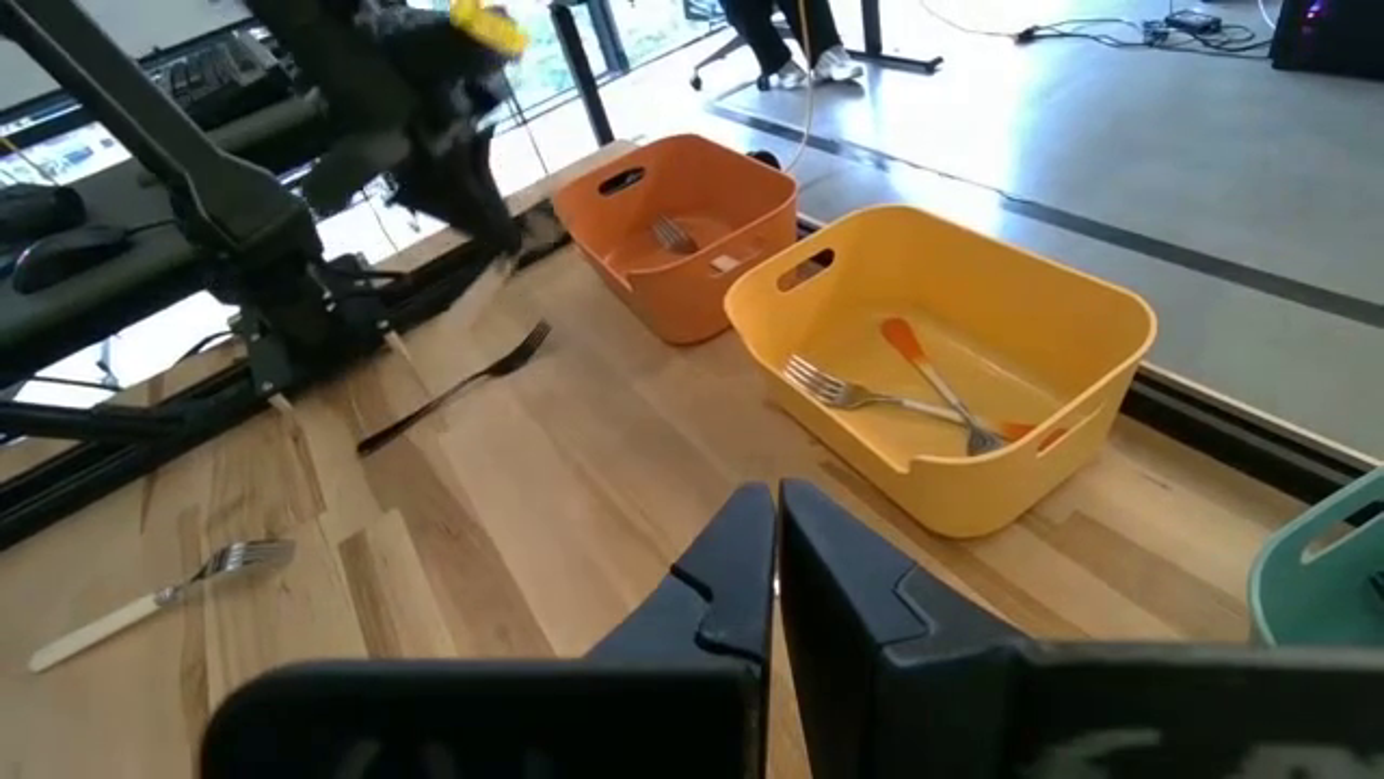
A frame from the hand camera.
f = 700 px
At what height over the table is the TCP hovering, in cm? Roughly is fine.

23 cm

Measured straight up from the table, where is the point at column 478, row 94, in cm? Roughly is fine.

21 cm

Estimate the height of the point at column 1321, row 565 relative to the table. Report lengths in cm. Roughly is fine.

5 cm

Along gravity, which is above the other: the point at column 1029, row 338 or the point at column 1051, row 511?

the point at column 1029, row 338

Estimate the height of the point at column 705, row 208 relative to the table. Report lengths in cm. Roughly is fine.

2 cm

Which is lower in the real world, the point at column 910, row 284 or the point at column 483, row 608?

the point at column 483, row 608

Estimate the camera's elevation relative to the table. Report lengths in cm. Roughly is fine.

31 cm

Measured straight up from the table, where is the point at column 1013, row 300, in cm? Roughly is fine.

6 cm

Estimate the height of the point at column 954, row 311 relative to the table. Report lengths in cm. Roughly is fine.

3 cm

